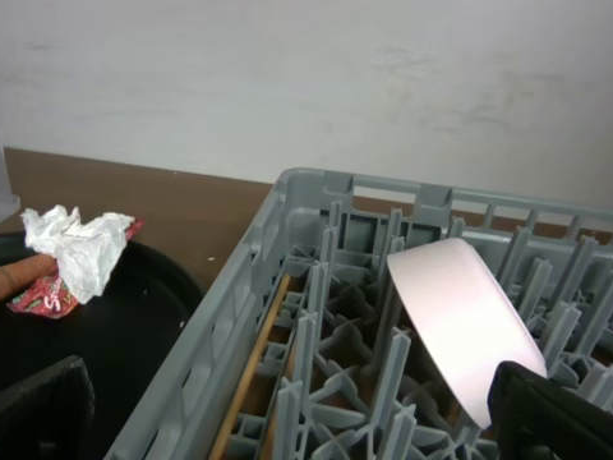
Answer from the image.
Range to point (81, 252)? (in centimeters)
Looks like 37.6 centimeters.
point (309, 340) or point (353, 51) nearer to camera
Looks like point (309, 340).
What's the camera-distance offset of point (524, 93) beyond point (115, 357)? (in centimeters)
Depth difference is 22.6 centimeters.
